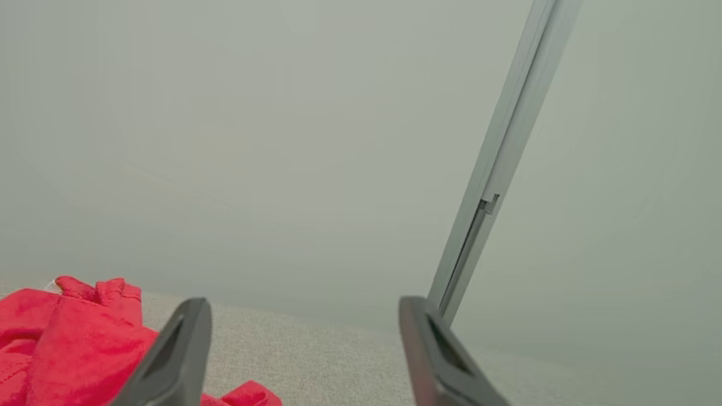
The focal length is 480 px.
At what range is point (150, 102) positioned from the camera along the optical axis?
0.657 metres

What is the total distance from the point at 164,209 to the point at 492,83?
1.732ft

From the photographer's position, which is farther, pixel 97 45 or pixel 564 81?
pixel 564 81

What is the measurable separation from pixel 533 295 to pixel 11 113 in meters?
0.877

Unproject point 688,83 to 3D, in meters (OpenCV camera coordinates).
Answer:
(0.511, -0.185, 0.799)

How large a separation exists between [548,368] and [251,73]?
531 millimetres

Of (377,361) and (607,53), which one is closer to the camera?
(377,361)

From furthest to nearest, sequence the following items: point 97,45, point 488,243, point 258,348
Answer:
point 488,243 → point 97,45 → point 258,348

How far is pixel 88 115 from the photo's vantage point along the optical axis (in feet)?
2.116

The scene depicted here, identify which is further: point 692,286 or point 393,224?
point 692,286

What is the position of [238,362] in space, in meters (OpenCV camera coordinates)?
(-0.097, 0.128, 0.367)

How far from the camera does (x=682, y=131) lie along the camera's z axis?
2.686 ft

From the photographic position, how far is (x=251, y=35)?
662mm

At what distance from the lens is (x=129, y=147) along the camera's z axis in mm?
667

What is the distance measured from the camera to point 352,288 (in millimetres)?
794

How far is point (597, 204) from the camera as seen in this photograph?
2.745ft

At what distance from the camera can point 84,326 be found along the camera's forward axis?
0.254 m

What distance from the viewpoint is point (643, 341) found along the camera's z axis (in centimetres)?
91.6

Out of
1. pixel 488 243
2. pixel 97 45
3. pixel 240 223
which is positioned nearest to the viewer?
pixel 97 45

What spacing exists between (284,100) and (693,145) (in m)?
0.666

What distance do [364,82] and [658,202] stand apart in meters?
0.542

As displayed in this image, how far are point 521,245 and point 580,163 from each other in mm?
161

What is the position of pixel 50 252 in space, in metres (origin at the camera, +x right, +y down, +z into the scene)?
(-0.474, 0.075, 0.684)
